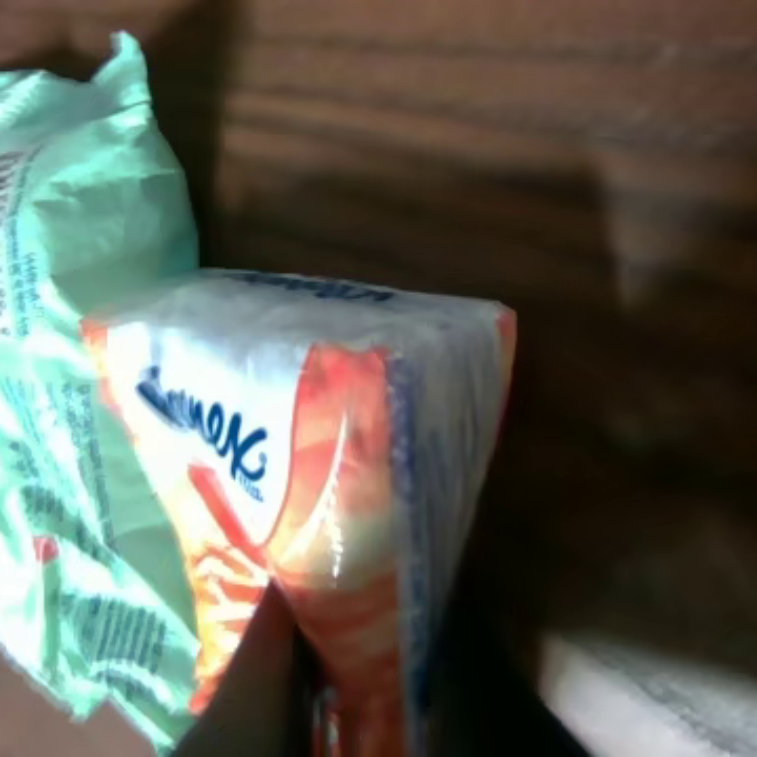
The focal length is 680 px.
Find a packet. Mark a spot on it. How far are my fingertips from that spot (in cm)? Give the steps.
Where the fingertips would meet: pixel (352, 626), depth ≈ 9.5 cm
Packet: pixel (53, 228), depth ≈ 9.2 cm
Forward = object depth - fingertip depth = 9.2 - 9.5 = -0.3 cm
Right of the fingertips ≈ -4.1 cm
Down from the fingertips ≈ -5.5 cm
Total distance = √(forward² + right² + down²) = √((-0.3)² + (-4.1)² + (-5.5)²) = 6.9 cm
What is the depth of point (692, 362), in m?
0.067
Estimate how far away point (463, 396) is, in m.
0.069
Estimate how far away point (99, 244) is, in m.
0.094
